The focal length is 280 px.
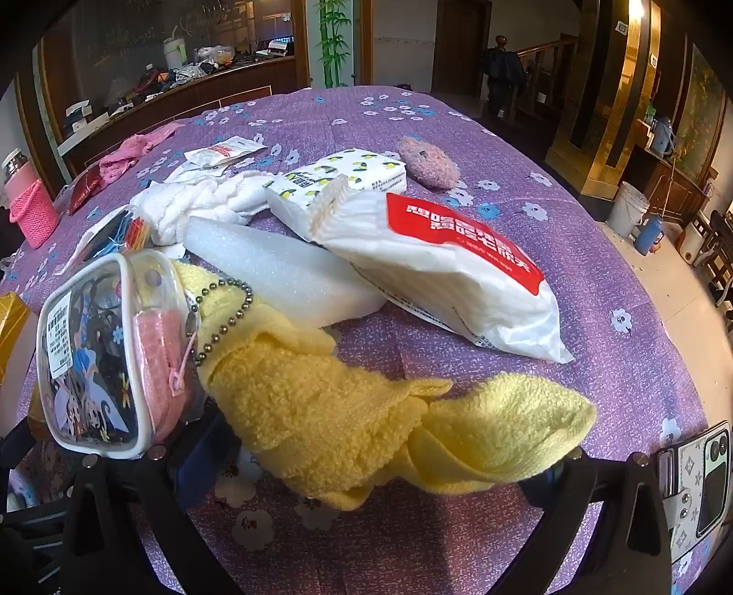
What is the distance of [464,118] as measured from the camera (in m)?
0.333

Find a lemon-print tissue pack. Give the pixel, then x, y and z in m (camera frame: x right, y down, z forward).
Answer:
(366, 169), at (0.001, -0.078, 0.144)

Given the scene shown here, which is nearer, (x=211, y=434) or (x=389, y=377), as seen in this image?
(x=211, y=434)

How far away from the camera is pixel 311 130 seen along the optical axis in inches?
11.57

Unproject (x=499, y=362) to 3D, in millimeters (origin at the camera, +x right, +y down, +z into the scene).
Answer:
(61, 25, 117)

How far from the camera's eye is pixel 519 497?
80mm

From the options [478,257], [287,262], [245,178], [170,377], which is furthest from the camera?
[245,178]

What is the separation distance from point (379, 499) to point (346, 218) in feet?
0.324

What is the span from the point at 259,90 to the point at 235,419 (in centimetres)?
114.8

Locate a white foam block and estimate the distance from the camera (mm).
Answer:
(284, 270), 106 mm

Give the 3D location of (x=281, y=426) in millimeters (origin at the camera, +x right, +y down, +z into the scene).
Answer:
(-20, 29, 63)

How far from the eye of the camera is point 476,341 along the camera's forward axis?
115 millimetres

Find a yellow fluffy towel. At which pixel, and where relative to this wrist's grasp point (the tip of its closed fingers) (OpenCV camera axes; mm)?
[347,412], offset (-6, -10, -61)

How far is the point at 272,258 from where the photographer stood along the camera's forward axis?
0.108 m

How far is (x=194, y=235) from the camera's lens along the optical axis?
0.401ft

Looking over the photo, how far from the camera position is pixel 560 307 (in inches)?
5.23

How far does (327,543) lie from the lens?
74mm

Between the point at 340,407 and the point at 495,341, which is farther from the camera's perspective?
the point at 495,341

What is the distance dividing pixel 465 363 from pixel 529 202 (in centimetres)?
16.0

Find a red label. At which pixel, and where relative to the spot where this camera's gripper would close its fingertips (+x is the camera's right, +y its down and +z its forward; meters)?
[467, 238], offset (0.035, -0.061, -0.036)

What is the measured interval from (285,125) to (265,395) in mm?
380
